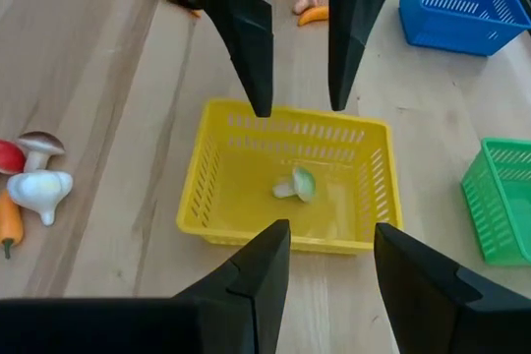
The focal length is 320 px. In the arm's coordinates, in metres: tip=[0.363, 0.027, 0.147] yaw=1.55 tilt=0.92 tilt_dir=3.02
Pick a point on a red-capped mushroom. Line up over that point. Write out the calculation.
Red-capped mushroom: pixel (7, 158)
Where the gripper would land: (293, 313)
Gap right in the picture ≈ -0.221 m
Gap up in the picture ≈ 0.096 m
Picture right, in the arm's axes = (cos(yaw), sin(yaw)) = (cos(1.55), sin(1.55)) = (0.021, 1.000)
Picture up, in the arm's axes = (-sin(yaw), cos(yaw)) = (-1.000, 0.021)
Move = gap right × picture right + gap up × picture up = -0.221 × (0.021, 1.000) + 0.096 × (-1.000, 0.021) = (-0.101, -0.219) m
Target = tip + move = (0.363, 0.027) + (-0.101, -0.219) = (0.262, -0.192) m
Length of the move = √((-0.101)² + (-0.219)²) = 0.241 m
Already lined up (within 0.02 m)? 0.241 ≥ 0.02, so no
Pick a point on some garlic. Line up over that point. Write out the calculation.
Garlic: pixel (38, 188)
Where the gripper would land: (293, 313)
Gap right in the picture ≈ -0.182 m
Gap up in the picture ≈ 0.068 m
Picture right, in the arm's axes = (cos(yaw), sin(yaw)) = (cos(1.55), sin(1.55)) = (0.021, 1.000)
Picture up, in the arm's axes = (-sin(yaw), cos(yaw)) = (-1.000, 0.021)
Move = gap right × picture right + gap up × picture up = -0.182 × (0.021, 1.000) + 0.068 × (-1.000, 0.021) = (-0.072, -0.181) m
Target = tip + move = (0.363, 0.027) + (-0.072, -0.181) = (0.291, -0.154) m
Length of the move = √((-0.072)² + (-0.181)²) = 0.195 m
Already lined up (within 0.02 m)? 0.195 ≥ 0.02, so no
